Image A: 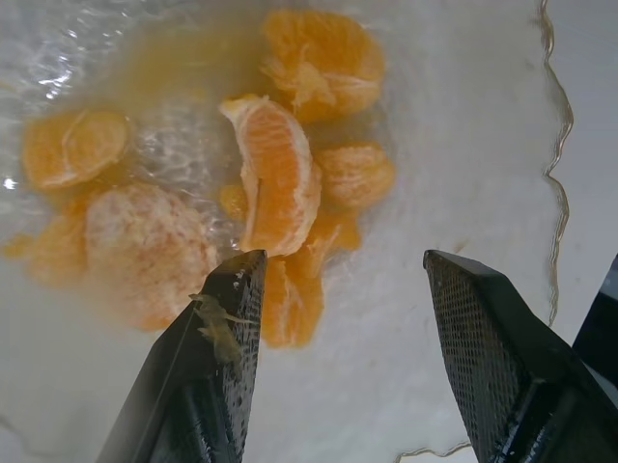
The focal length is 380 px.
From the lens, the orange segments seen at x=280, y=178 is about 0.123 metres away.
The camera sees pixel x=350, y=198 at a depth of 0.134 metres.
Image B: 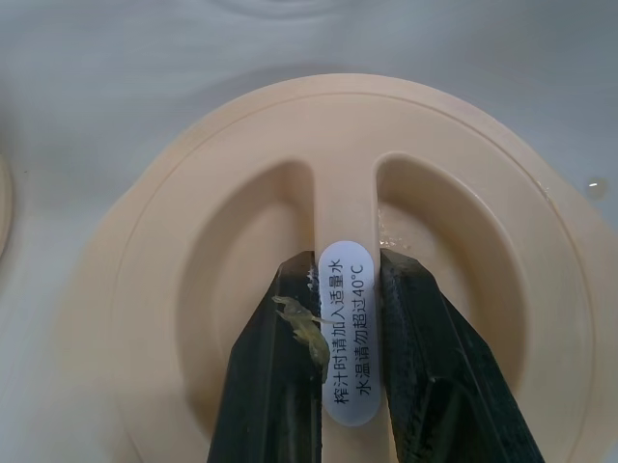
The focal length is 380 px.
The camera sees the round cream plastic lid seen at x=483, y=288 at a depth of 0.103 metres.
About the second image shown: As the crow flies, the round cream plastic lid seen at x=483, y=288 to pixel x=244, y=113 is 0.082 metres.
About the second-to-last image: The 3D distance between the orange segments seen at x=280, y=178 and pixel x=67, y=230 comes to 0.071 metres.
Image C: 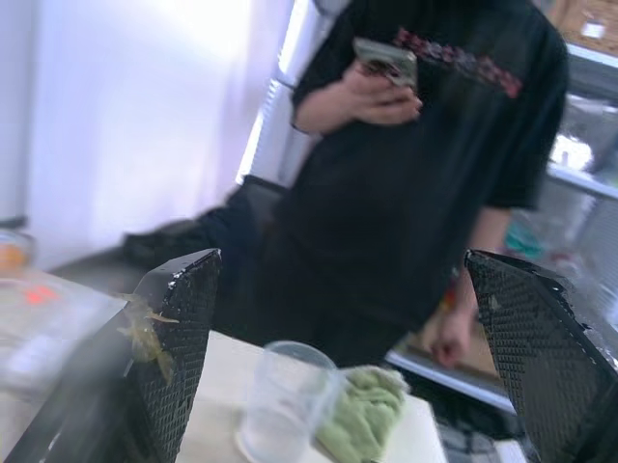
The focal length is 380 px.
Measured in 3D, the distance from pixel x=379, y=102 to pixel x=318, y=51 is 0.225 metres.
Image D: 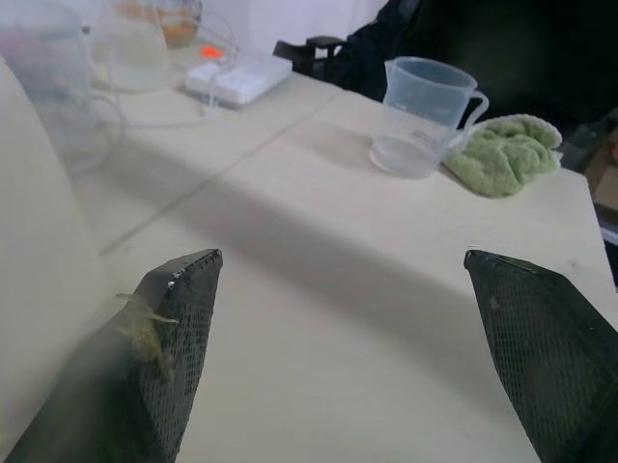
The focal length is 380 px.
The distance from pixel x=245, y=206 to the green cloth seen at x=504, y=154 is 0.310 metres.
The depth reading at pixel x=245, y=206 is 0.338 metres.
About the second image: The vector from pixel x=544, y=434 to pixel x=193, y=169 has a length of 0.107 metres.
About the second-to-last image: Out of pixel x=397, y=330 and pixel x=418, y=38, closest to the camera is pixel x=418, y=38.
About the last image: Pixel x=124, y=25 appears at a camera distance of 0.458 metres.
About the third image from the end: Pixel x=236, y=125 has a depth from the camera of 0.106 metres.
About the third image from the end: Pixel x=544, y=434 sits 0.083 metres from the camera.
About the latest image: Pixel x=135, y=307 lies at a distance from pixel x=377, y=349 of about 0.208 metres.
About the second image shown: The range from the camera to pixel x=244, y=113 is 0.107 metres.
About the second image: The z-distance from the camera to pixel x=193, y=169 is 0.104 metres.
